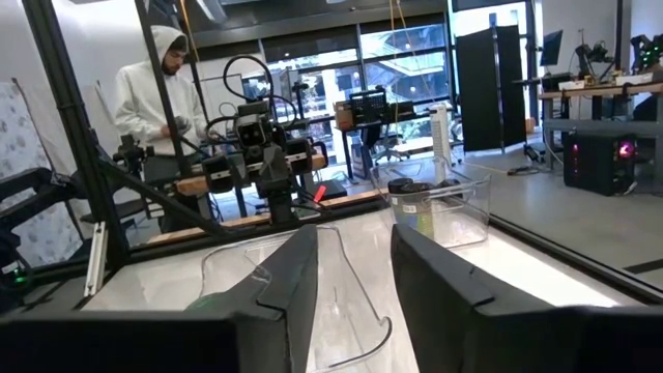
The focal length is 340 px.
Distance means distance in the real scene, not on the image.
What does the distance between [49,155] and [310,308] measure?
163.42 inches

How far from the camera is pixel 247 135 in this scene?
0.589 meters

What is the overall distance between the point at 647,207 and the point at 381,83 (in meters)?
3.125

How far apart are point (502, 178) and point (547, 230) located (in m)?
1.495

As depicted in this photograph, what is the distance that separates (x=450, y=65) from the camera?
15.299ft

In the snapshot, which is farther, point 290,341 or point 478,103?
point 478,103

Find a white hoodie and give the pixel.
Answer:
(155, 93)

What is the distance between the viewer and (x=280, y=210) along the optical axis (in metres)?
0.767

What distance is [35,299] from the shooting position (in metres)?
0.644

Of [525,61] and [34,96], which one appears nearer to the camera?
[34,96]

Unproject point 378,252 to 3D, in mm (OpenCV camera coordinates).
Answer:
(85, 114, 583)

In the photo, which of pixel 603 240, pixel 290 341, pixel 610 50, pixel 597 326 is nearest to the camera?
pixel 597 326

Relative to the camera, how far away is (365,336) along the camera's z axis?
1.247 ft

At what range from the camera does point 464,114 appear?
166.16 inches

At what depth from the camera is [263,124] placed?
598 mm

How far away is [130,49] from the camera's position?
3.477 metres

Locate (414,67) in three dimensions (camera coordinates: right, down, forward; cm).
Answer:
(117.2, -162.4, 461.6)

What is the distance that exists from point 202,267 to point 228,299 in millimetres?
614
